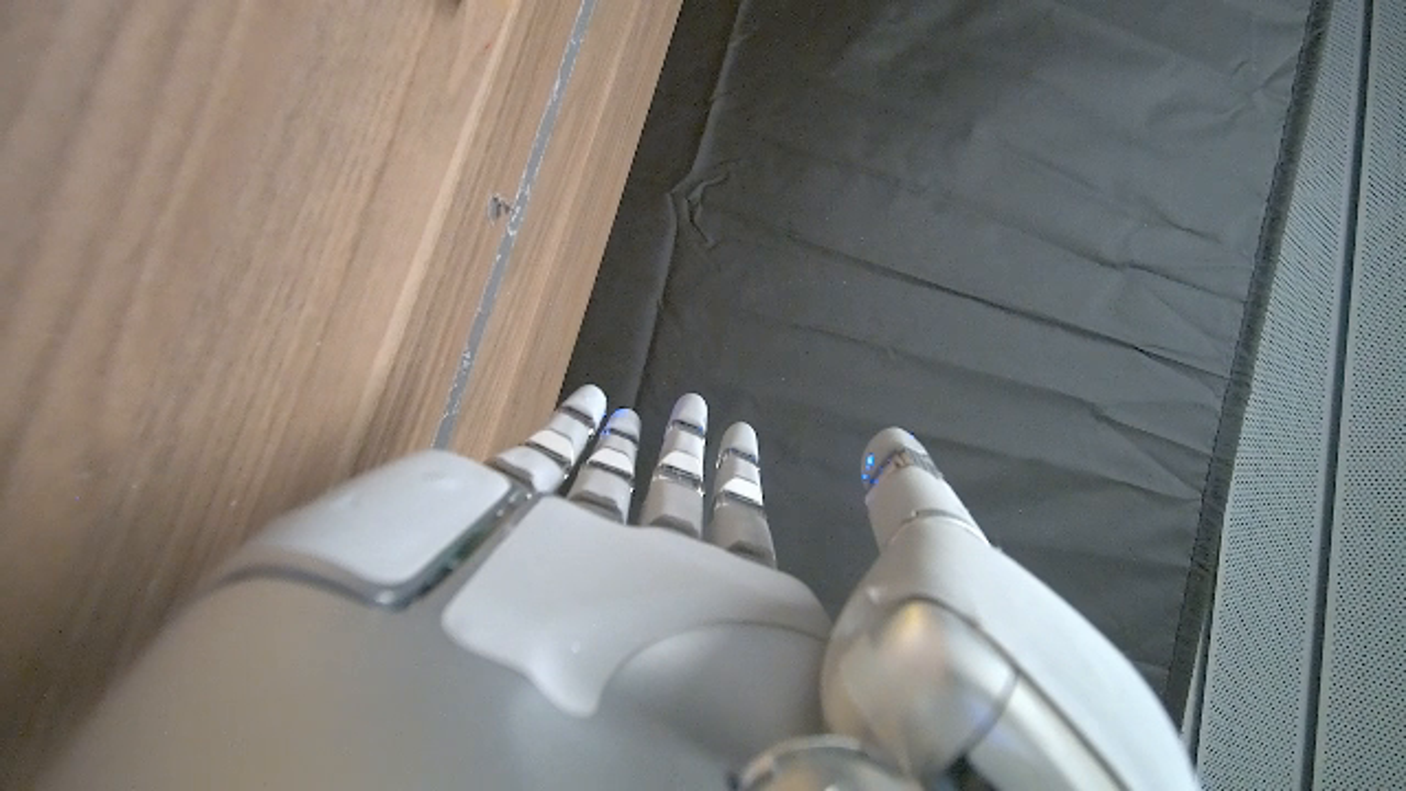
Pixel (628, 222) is 0.017 meters above the table.
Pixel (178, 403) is 0.000 meters above the table.
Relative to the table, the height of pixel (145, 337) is 0.000 meters.
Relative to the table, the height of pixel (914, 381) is 0.391 meters.
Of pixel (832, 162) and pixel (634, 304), pixel (832, 162) is higher.
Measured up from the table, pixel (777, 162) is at 0.161 meters.
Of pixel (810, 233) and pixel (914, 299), pixel (810, 233) is lower.
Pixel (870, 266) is 0.303 meters above the table.
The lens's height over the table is 0.119 meters.
